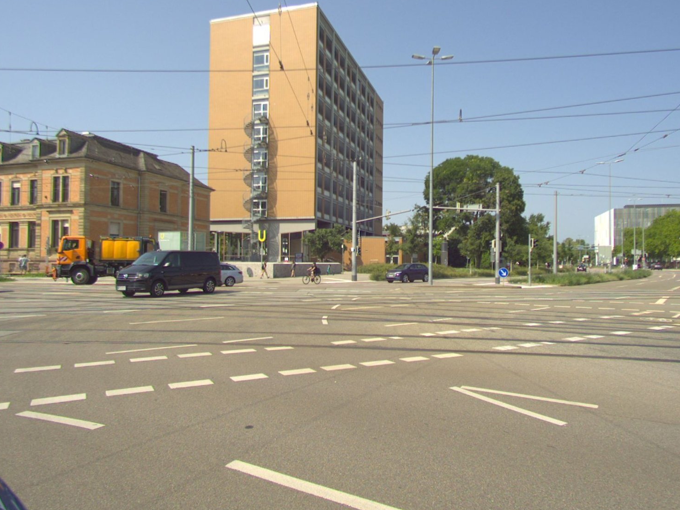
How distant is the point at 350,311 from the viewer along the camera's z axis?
14.4 meters

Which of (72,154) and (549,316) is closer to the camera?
(549,316)

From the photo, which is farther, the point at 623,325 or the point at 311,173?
the point at 311,173

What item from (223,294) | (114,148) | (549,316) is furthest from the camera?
(114,148)

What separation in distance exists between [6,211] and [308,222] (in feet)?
116

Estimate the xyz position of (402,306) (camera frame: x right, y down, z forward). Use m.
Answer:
(2.19, 1.78, 16.14)

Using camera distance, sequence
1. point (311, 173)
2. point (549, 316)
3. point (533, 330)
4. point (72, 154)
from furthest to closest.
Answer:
point (311, 173) → point (72, 154) → point (549, 316) → point (533, 330)

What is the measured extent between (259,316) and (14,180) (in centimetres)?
4762

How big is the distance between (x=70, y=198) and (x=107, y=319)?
38265 mm

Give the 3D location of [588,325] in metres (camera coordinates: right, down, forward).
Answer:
(6.34, 1.74, 11.63)

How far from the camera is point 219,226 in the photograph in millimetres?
71693

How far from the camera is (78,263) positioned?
95.8ft

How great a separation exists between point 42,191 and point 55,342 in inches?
1740

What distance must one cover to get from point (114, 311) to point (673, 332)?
15.2 metres

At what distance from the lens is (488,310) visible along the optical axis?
15.4 metres

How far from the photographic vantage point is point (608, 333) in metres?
10.1

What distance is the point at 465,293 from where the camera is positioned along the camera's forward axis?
2391 cm

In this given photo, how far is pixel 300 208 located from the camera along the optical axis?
67.1 meters

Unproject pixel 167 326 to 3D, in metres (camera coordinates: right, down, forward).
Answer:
(-4.06, 1.64, 10.98)

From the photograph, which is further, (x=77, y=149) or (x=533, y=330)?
(x=77, y=149)

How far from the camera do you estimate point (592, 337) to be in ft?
31.4

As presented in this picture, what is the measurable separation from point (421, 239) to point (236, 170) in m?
34.6

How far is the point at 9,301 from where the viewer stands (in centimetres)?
1783
